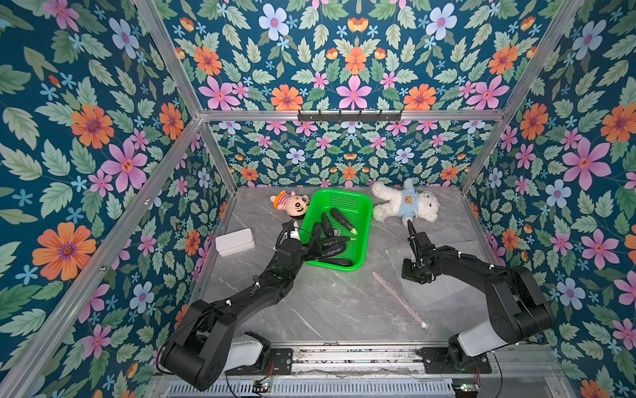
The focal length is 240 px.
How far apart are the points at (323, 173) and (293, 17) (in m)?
0.621
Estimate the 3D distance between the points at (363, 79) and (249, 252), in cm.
79.4
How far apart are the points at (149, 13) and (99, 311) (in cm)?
81.2
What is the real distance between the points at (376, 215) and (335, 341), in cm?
50.4
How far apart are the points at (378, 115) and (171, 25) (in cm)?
72.2
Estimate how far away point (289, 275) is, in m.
0.677
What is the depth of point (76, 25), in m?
0.531
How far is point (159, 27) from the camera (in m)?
0.724
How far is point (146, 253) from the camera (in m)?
0.729
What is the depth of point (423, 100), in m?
0.920
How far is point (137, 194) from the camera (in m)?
0.679
